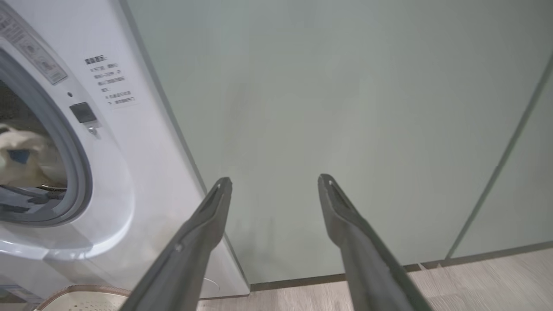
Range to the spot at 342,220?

8.1 centimeters

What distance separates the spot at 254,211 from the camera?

32.1 centimeters

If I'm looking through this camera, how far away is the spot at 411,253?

42.2 centimeters

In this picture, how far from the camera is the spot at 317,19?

18.7 centimeters

